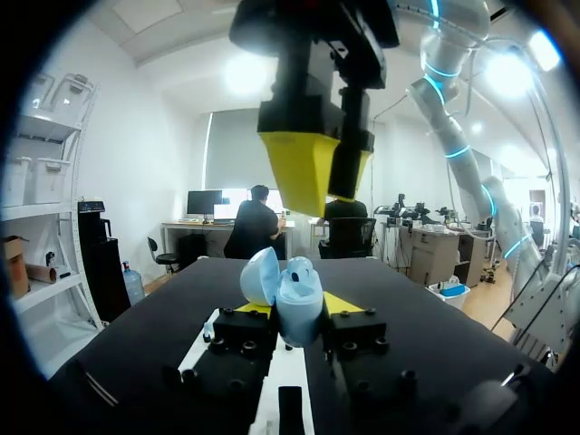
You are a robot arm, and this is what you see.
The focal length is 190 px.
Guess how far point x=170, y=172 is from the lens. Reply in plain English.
It's roughly 213 centimeters from the lens.
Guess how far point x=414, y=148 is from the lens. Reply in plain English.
It's roughly 274 centimeters from the lens.
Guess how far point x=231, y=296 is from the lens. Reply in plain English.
It's roughly 38 centimeters from the lens.
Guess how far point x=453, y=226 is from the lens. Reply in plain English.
It's roughly 158 centimeters from the lens.
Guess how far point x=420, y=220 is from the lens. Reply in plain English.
It's roughly 179 centimeters from the lens.
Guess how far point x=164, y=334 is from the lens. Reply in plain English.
It's roughly 21 centimeters from the lens.
